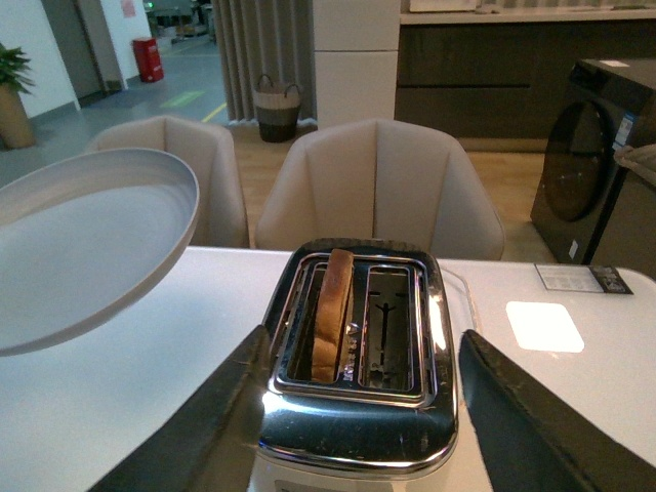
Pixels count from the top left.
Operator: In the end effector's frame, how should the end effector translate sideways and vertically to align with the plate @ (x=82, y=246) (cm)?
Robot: 20.6 cm left, 9.0 cm down
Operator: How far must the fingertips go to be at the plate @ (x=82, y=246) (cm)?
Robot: approximately 30.5 cm
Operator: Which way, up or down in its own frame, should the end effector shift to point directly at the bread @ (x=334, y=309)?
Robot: down
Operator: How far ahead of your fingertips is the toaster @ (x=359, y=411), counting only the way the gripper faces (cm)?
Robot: approximately 10.3 cm
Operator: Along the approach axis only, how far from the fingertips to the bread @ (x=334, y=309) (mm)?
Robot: approximately 169 mm
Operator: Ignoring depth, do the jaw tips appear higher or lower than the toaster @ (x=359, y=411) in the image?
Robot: higher
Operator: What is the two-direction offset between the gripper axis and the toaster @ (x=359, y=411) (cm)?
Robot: 1.2 cm right, 15.5 cm down
